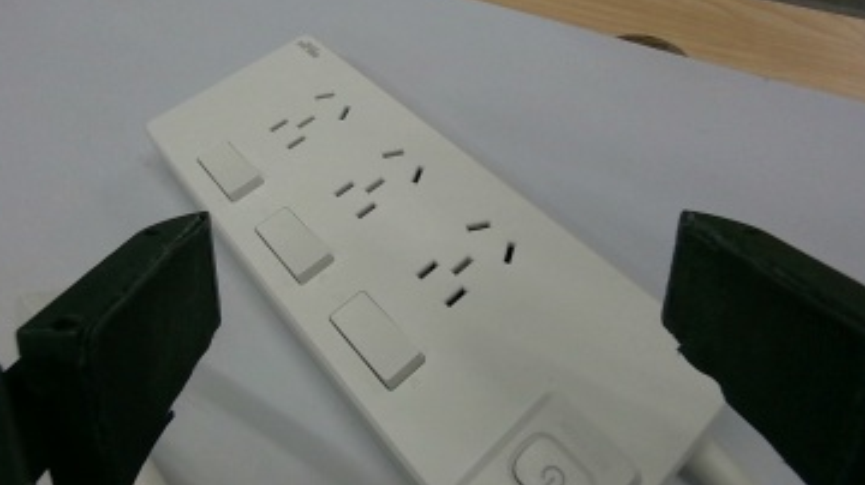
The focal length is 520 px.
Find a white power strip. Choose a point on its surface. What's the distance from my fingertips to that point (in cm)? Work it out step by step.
Where the fingertips would meet: pixel (436, 229), depth ≈ 11.2 cm
White power strip: pixel (404, 272), depth ≈ 16.4 cm
Forward = object depth - fingertip depth = 16.4 - 11.2 = 5.2 cm
Right of the fingertips ≈ -0.6 cm
Down from the fingertips ≈ 1.7 cm
Straight-line distance = sqrt(forward^2 + right^2 + down^2) = sqrt(5.2^2 + (-0.6)^2 + 1.7^2) = 5.5 cm
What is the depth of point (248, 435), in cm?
16.3
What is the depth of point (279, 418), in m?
0.17
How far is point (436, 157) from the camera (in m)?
0.19
